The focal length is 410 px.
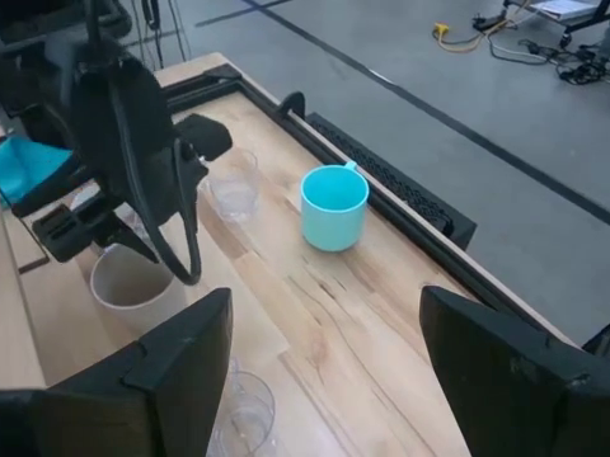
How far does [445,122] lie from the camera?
2273 millimetres

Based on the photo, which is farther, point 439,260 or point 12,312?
point 439,260

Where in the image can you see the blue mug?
[333, 206]

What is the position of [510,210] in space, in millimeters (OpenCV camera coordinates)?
(883, -79, 1812)

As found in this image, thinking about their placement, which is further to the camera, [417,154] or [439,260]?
[417,154]

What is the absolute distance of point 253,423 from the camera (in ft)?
1.38

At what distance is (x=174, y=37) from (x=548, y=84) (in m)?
2.50

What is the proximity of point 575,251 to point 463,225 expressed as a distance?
0.98 meters

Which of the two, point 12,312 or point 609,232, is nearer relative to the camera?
point 12,312

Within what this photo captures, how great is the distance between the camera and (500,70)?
8.751 feet

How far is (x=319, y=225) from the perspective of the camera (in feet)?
1.72

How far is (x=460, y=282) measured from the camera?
538 millimetres

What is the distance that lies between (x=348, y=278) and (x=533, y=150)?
76.76 inches

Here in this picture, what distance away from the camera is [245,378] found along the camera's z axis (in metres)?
0.45

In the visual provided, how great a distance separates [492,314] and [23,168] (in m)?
0.74

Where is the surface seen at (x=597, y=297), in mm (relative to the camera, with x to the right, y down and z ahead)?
(1039, 246, 1499)

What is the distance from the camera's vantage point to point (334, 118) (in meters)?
2.30

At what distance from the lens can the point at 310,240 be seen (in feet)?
1.84
